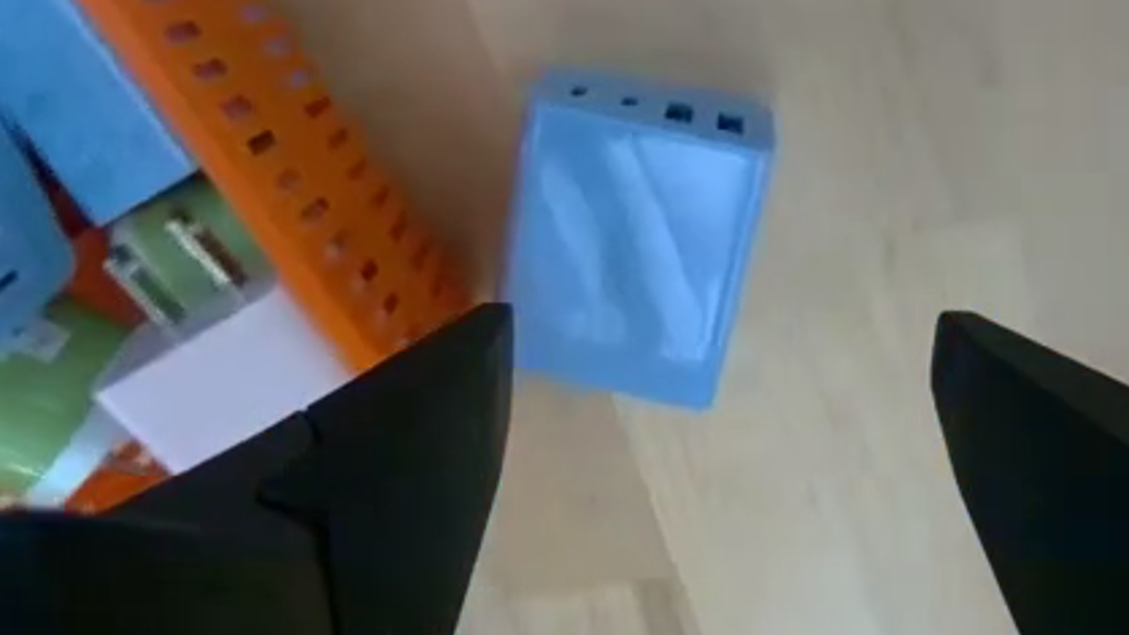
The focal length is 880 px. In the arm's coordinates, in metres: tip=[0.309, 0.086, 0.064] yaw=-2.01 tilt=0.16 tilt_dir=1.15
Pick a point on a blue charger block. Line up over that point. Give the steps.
Blue charger block: pixel (646, 155)
Spot straight below the gripper: (740, 209)
Offset right in the image ≈ -0.017 m
Offset up in the image ≈ 0.010 m
Image right, in the arm's axes = (cos(yaw), sin(yaw)) = (cos(-2.01), sin(-2.01)) = (-0.425, -0.905)
Image up, in the arm's axes = (-sin(yaw), cos(yaw)) = (0.905, -0.425)
Move = offset right · image right + offset up · image up = -0.017 · (-0.425, -0.905) + 0.010 · (0.905, -0.425) = (0.016, 0.011) m
New position = tip + move = (0.309, 0.086) + (0.016, 0.011) = (0.325, 0.097) m
Length of the move = √(0.016² + 0.011²) = 0.019 m
Lined up to begin with (within 0.02 m)? 0.019 < 0.02, so yes
